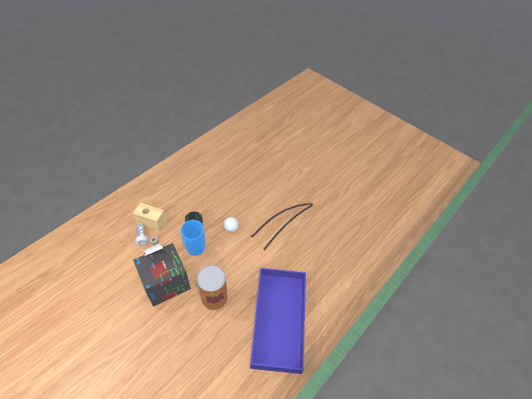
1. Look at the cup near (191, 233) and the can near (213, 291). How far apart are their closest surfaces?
97 millimetres
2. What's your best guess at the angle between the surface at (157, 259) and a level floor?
0 deg
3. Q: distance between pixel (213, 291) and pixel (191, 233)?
234 millimetres
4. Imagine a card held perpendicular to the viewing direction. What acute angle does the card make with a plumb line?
53 deg
